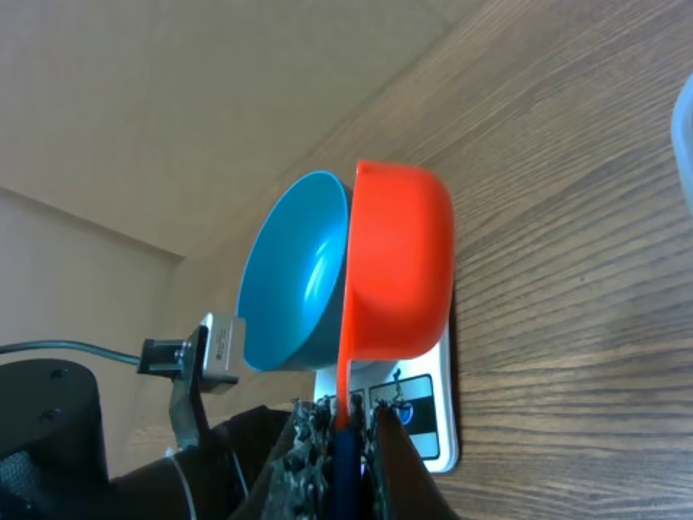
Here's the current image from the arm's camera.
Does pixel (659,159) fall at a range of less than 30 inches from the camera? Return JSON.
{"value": true}
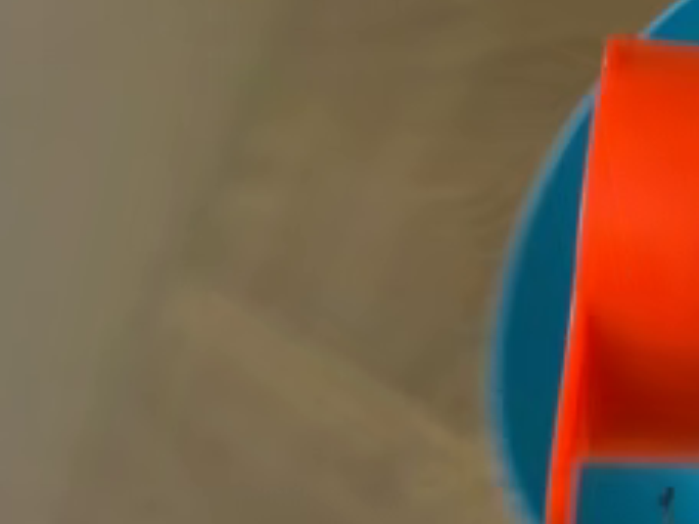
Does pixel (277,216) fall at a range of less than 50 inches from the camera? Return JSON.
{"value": true}
